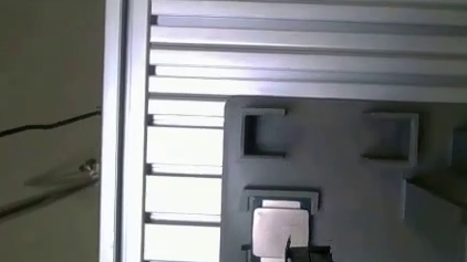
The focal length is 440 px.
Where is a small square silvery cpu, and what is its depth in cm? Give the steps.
Position in the image: (279, 219)
Edge pixels: (252, 232), (309, 232)
Size in pixels = 309 - 252 = 57 px
Actual size ≈ 4.3 cm
Depth = focal length × actual size / size in pixels = 440 × 4.3 / 57 = 33.2 cm
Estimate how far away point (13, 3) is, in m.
1.194
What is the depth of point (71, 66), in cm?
119.6
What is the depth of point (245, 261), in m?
0.342
